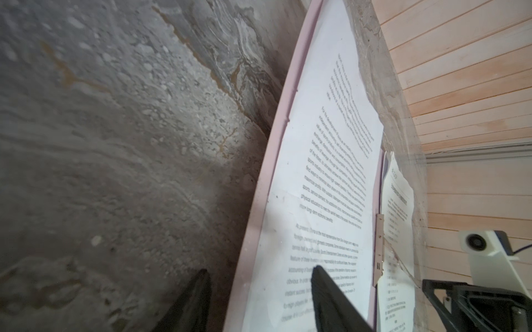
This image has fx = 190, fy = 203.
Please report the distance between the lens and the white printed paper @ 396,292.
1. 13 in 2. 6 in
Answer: 1
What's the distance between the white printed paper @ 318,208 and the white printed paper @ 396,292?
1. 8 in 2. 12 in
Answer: 2
